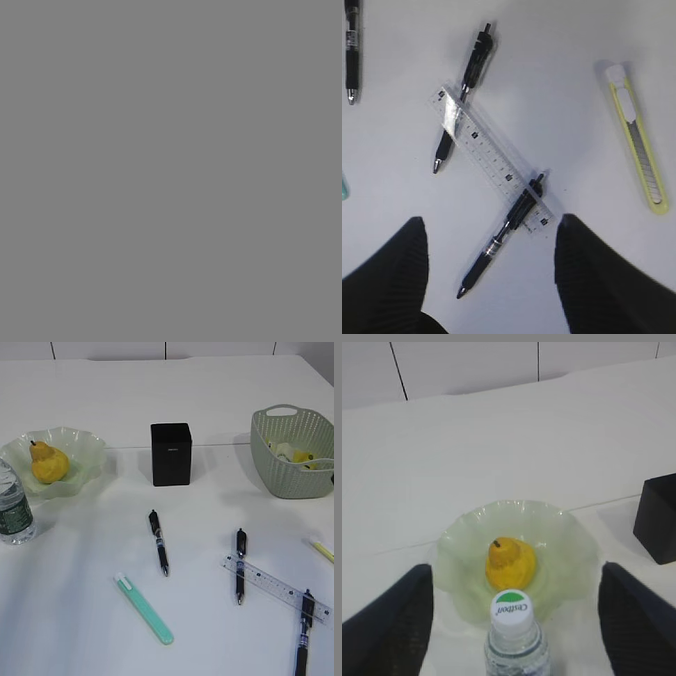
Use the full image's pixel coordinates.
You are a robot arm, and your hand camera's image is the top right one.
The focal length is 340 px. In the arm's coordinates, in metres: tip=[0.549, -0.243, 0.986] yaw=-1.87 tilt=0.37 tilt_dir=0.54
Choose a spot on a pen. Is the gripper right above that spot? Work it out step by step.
Pen: pixel (501, 240)
Where the gripper would land: (545, 144)
Error right in the picture ~ -0.036 m
Error up in the picture ~ -0.089 m
Picture right, in the arm's axes = (cos(yaw), sin(yaw)) = (cos(-1.87), sin(-1.87)) = (-0.295, -0.956)
Picture up, in the arm's axes = (-sin(yaw), cos(yaw)) = (0.956, -0.295)
Move = error right * picture right + error up * picture up = -0.036 * (-0.295, -0.956) + (-0.089) * (0.956, -0.295) = (-0.074, 0.061) m
New position = tip + move = (0.549, -0.243) + (-0.074, 0.061) = (0.475, -0.182) m
Length of the move = sqrt((-0.074)**2 + 0.061**2) = 0.096 m
Lined up (within 0.02 m)? 0.096 >= 0.02, so no
